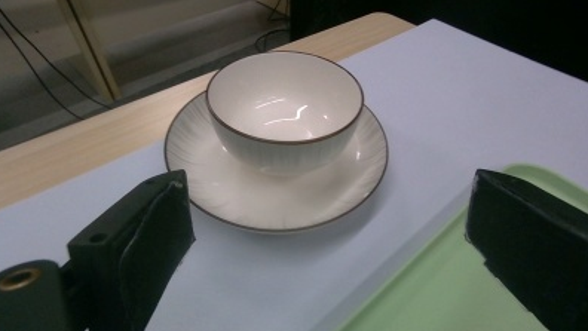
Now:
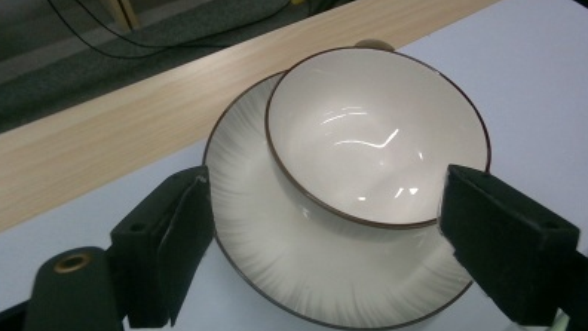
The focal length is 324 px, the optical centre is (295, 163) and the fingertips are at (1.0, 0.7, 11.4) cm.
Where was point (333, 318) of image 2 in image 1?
[279, 226]
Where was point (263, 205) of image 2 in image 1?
[217, 172]
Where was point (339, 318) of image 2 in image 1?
[284, 225]
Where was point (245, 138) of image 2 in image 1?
[200, 127]
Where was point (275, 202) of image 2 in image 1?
[227, 169]
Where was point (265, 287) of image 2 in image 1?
[218, 212]
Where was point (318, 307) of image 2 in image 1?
[266, 222]
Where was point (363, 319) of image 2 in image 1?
[303, 224]
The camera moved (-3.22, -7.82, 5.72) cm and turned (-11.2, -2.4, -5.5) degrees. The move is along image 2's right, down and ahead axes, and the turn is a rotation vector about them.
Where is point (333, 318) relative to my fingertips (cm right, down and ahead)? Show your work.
Same point in image 1: (279, 226)
Lens distortion: small
Corrected for the turn = (279, 226) rotated by (11.2, 2.4, 5.5) degrees = (290, 161)
Shift in y = 161 - 318 = -157 px
Pixels from centre = 161 - 163 = -2 px
Depth = (focal length * move down - pixels from centre * move ahead) / shift = (324 * (-7.82) - (-2) * 5.72) / (-157) = (-2533.68 - (-11.44)) / (-157) = -2522.24 / (-157) = 16.1 cm
Right of the camera = (x - centre x) * depth / focal length = (333 - 295) * 16.1 / 324 = 1.9 cm
Down from the camera = (y - centre y) * depth / focal length = (318 - 163) * 16.1 / 324 = 7.7 cm
From the fingertips = (right, down, depth) - fingertips = (1.9, 7.7, 16.1) - (1.0, 0.7, 11.4) = (0.9, 7.0, 4.7) cm
If I closed now, would that point be between the fingertips? no
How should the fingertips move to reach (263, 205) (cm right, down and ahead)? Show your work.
Same point in image 1: (217, 172)
Lens distortion: small
Corrected for the turn = (217, 172) rotated by (11.2, 2.4, 5.5) degrees = (233, 101)
Shift in y = 101 - 205 = -104 px
Pixels from centre = 101 - 163 = -62 px
Depth = (focal length * move down - pixels from centre * move ahead) / shift = (324 * (-7.82) - (-62) * 5.72) / (-104) = (-2533.68 - (-354.64)) / (-104) = -2179.04 / (-104) = 21.0 cm
Right of the camera = (x - centre x) * depth / focal length = (263 - 295) * 21.0 / 324 = -2.1 cm
Down from the camera = (y - centre y) * depth / focal length = (205 - 163) * 21.0 / 324 = 2.7 cm
From the fingertips = (right, down, depth) - fingertips = (-2.1, 2.7, 21.0) - (1.0, 0.7, 11.4) = (-3.1, 2.0, 9.6) cm
If I closed now, would that point be between the fingertips? no
